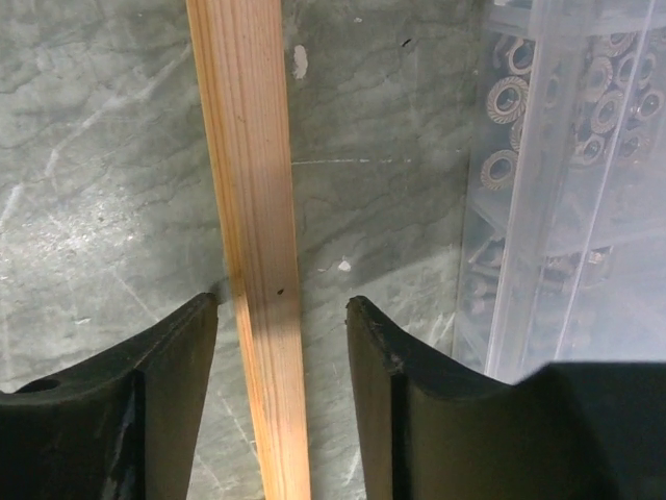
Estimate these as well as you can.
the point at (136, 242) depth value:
134 millimeters
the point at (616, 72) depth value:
114 millimeters
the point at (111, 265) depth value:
136 millimeters
